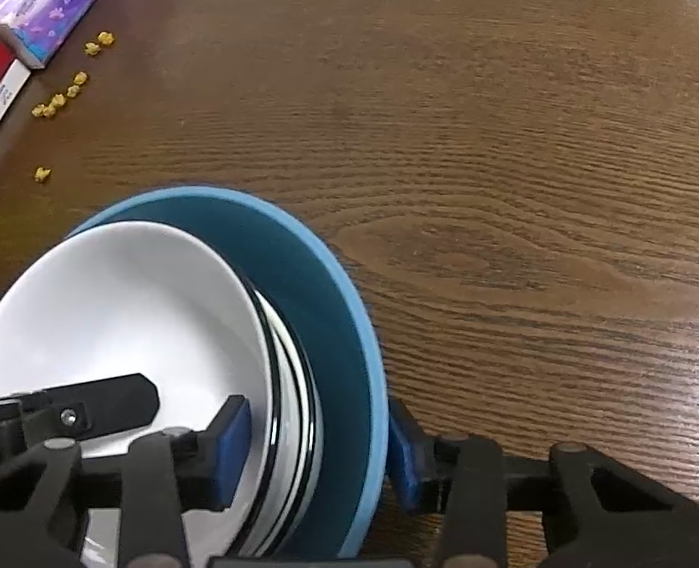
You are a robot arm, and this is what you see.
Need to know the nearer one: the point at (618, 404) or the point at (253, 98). The point at (618, 404).
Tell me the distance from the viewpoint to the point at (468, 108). ~23.8 cm.
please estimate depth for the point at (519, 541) ~15.9 cm.
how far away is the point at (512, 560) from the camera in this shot ~15.6 cm.
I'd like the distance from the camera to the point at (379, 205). ~23.1 cm.
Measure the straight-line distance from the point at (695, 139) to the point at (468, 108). ~11.0 cm.
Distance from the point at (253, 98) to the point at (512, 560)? ~25.1 cm.
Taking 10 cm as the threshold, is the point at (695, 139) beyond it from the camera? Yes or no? Yes.
